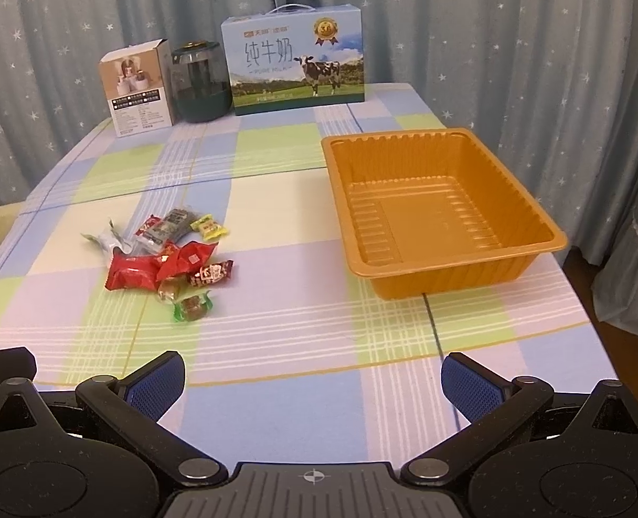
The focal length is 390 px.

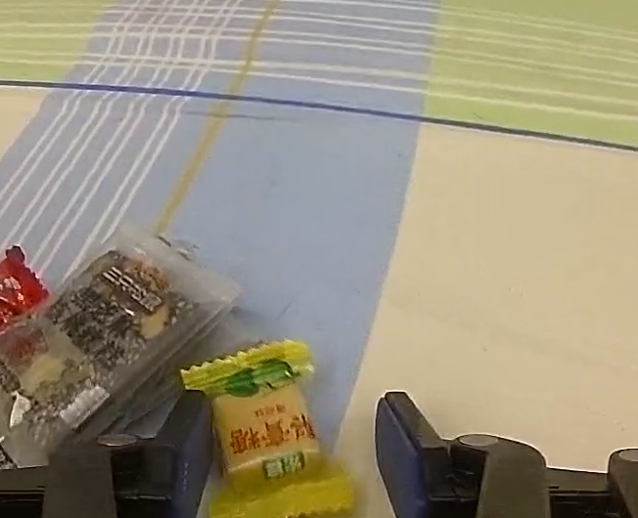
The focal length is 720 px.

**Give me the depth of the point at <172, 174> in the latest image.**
roughly 0.238 m

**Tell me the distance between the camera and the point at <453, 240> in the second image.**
roughly 0.212 m

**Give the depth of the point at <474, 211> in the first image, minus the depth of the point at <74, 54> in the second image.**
0.176 m

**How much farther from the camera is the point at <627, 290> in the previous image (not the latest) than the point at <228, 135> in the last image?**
0.834 m

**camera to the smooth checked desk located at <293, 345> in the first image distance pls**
roughly 0.345 m

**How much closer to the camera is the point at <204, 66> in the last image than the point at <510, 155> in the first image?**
0.897 m

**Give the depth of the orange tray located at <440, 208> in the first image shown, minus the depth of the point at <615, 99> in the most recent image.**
0.231 m

